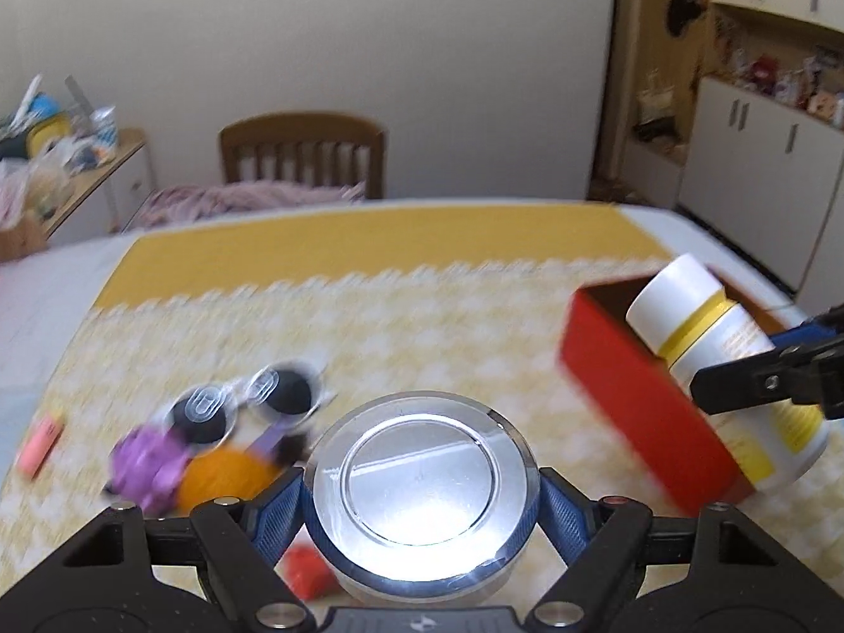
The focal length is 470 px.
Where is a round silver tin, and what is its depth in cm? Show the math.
Location: (420, 479)
Opposite edges: (305, 495), (539, 500)
Size in the image = √((539 - 305)² + (500 - 495)²) = 234 px
Real size ≈ 7.0 cm
Depth = focal length × real size / size in the image = 470 × 7.0 / 234 = 14.1 cm
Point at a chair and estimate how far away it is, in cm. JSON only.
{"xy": [303, 153], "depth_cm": 109.6}
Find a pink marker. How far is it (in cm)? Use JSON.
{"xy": [42, 444], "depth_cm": 26.4}
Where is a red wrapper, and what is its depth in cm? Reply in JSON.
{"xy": [306, 568], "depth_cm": 22.0}
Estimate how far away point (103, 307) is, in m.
0.42
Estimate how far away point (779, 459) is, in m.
0.15
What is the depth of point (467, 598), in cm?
12.5
